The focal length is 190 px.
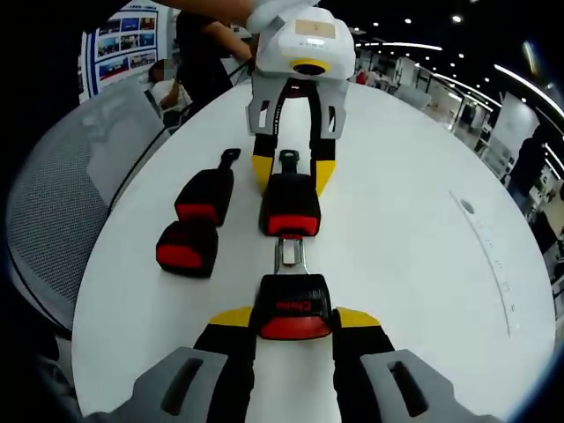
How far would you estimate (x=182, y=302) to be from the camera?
0.422 feet

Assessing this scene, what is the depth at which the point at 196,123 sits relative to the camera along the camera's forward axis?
0.389 m

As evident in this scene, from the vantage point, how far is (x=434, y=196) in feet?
0.791

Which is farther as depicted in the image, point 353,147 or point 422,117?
point 422,117

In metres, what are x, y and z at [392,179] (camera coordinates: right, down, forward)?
(0.164, -0.062, 0.257)

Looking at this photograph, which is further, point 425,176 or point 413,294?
point 425,176

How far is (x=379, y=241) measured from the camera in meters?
0.180

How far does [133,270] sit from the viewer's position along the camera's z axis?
13.9 centimetres

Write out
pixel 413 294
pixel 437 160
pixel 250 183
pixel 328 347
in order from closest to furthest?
pixel 328 347 → pixel 413 294 → pixel 250 183 → pixel 437 160

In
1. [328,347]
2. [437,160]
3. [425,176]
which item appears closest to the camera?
[328,347]

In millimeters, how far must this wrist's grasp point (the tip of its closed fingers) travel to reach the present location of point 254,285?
39

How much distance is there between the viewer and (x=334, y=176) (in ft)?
0.810

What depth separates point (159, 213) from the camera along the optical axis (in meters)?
0.191

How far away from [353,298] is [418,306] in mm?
71

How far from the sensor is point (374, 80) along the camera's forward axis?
3586mm

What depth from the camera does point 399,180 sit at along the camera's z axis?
258 mm

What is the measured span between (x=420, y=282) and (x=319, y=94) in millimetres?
213

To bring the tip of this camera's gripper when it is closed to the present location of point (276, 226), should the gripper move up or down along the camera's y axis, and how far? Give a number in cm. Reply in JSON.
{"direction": "up", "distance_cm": 5.4}

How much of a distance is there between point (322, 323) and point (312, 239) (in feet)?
0.293

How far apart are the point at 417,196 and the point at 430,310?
173mm

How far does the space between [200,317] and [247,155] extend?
0.233 m

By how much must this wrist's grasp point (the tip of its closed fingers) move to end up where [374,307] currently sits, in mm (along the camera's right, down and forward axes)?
(69, 14, 9)

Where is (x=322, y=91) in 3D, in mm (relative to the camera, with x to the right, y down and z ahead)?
(34, -124, 149)

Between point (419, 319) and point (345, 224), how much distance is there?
0.127m

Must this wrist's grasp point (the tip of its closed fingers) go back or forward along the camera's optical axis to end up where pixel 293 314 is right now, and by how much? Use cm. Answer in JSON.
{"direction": "back", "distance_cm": 2.1}

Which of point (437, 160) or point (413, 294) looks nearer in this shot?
point (413, 294)

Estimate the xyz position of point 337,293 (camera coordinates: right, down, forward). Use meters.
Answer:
(0.042, 0.063, 0.143)
